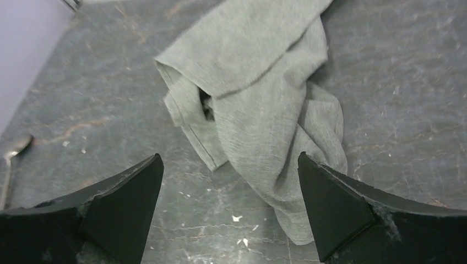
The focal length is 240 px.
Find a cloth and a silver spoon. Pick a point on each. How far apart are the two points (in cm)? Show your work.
Cloth: pixel (237, 66), depth ≈ 29.5 cm
Silver spoon: pixel (18, 145), depth ≈ 41.2 cm
Gap in the image plane ≈ 39.4 cm
Depth gap = 41.2 - 29.5 = 11.7 cm
Distance = √(gap in the image plane² + depth gap²) = √(39.4² + 11.7²) = 41.1 cm
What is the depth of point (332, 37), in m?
0.302
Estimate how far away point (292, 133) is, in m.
0.223
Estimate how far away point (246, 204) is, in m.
0.256
